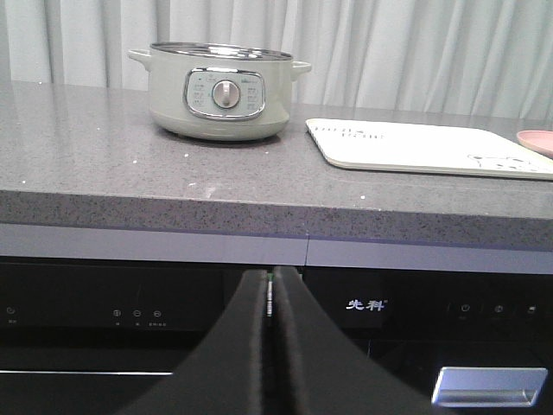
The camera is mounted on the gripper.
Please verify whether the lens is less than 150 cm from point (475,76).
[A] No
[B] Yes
B
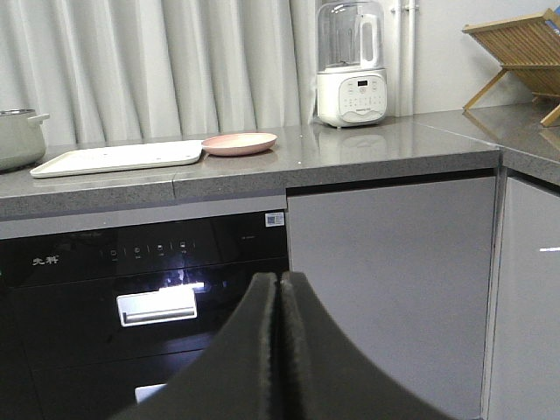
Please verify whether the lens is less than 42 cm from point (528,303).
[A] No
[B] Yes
A
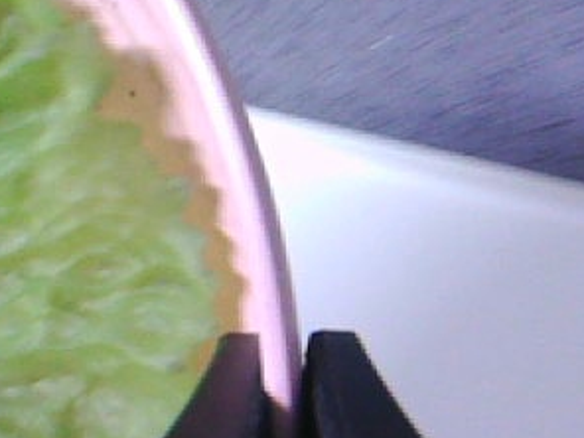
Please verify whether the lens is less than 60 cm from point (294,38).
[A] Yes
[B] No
A
